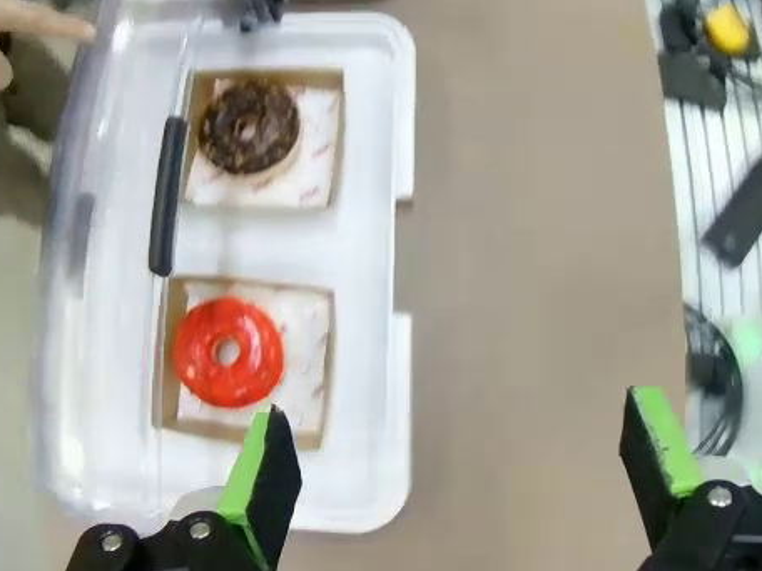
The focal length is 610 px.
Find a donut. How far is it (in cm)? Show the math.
Pixel: (234, 384)
Endpoints: (228, 298), (228, 408)
Size in the image = 408 − 298 = 110 px
Physical size ≈ 8.9 cm
Depth = focal length × physical size / size in the image = 610 × 8.9 / 110 = 49.4 cm
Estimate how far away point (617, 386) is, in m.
0.49
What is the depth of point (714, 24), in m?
0.69
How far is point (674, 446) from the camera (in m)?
0.10
